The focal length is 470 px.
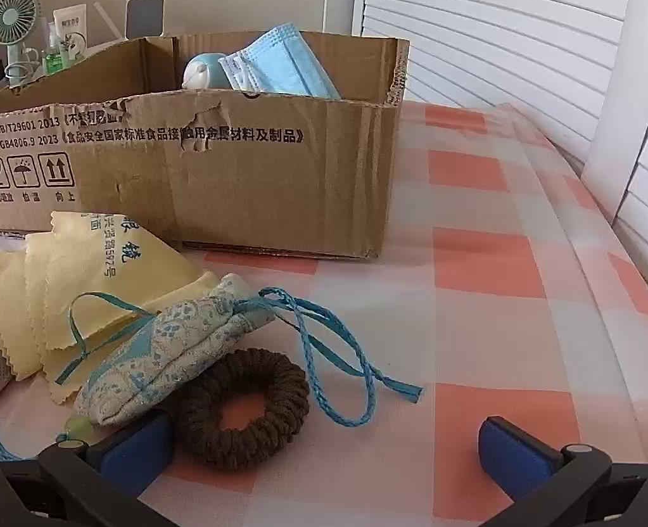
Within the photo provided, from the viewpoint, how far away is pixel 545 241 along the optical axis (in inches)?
9.78

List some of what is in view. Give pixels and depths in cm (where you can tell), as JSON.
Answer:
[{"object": "brown hair tie", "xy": [244, 407]}, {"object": "cardboard box", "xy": [218, 173], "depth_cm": 19.8}, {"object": "blue patterned sachet", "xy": [168, 356], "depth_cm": 13.1}]

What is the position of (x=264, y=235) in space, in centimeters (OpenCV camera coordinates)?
(-2.7, -1.3, 21.5)

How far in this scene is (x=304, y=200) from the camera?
20.1cm

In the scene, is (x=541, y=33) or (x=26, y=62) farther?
(x=26, y=62)

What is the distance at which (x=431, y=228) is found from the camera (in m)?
0.252

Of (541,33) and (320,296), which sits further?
(541,33)

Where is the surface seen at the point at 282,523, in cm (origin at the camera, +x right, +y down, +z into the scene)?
(-1.2, 7.4, 12.1)

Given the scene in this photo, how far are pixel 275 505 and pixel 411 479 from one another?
4.3 centimetres

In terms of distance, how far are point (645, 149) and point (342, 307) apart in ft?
0.876

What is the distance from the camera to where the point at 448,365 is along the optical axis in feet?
0.569

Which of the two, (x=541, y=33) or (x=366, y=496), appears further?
(x=541, y=33)

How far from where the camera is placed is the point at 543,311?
199 mm

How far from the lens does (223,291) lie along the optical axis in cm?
15.7

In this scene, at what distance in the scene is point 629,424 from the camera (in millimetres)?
146

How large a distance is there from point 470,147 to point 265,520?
12.24 inches

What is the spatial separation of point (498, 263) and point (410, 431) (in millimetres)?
114

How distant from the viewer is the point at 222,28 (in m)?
0.895
